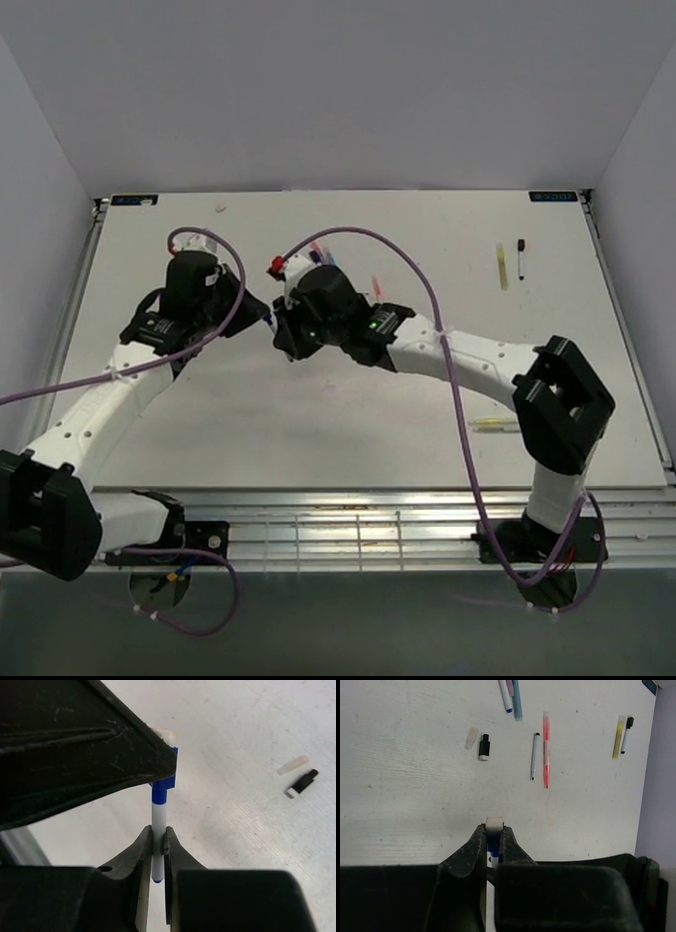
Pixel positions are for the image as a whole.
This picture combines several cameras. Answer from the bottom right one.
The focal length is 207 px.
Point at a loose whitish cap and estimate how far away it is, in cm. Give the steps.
Position in the image: (471, 738)
Opposite edges: (467, 749), (474, 727)
Span in the image = sqrt((474 - 467)**2 + (749 - 727)**2) = 23 px
Actual span ~ 3.5 cm
Depth = focal length * actual span / span in the image = 207 * 3.5 / 23 = 31.5 cm
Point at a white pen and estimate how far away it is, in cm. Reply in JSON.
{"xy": [536, 753], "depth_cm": 38.6}
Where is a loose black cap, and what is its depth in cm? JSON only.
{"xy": [484, 747], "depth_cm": 31.9}
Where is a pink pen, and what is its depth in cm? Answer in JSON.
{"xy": [546, 748], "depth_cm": 40.1}
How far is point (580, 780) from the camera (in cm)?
47.9
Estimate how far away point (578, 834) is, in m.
0.499
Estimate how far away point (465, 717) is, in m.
0.308
